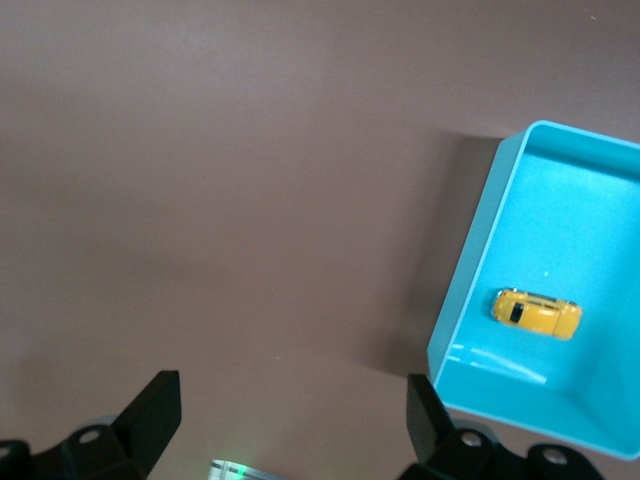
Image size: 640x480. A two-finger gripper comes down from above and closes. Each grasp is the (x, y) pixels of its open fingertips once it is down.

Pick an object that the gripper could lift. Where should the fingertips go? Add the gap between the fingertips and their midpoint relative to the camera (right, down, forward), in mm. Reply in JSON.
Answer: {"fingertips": [[525, 332], [540, 286]], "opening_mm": 64, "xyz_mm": [274, 88, 499]}

